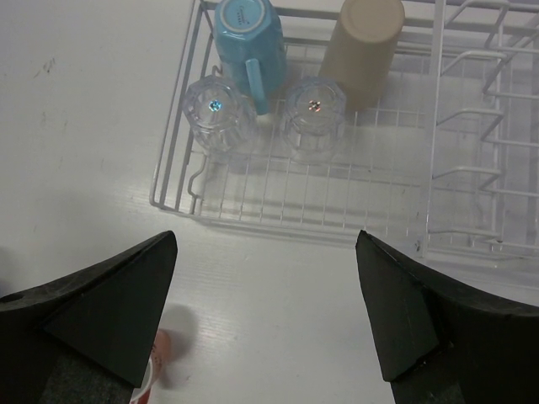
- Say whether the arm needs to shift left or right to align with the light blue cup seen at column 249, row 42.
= left
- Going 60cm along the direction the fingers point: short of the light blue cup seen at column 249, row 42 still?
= no
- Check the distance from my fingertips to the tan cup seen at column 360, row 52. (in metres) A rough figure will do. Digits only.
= 0.26
